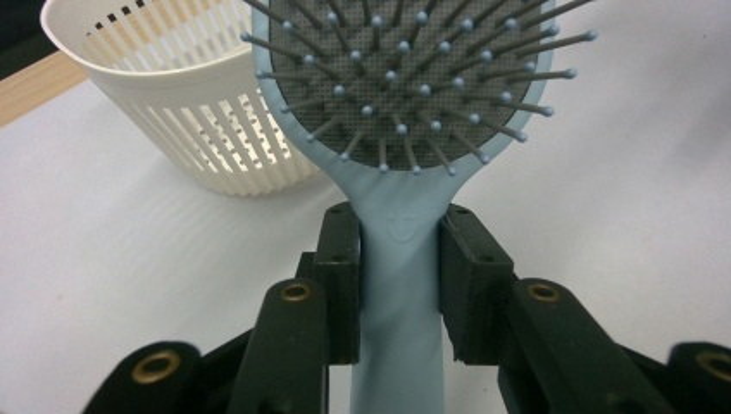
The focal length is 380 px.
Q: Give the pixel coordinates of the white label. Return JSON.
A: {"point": null}
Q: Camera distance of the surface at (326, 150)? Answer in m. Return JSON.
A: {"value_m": 0.083}
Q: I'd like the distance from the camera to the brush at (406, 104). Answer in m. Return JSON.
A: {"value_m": 0.079}
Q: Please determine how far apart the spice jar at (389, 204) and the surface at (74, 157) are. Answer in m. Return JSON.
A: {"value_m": null}
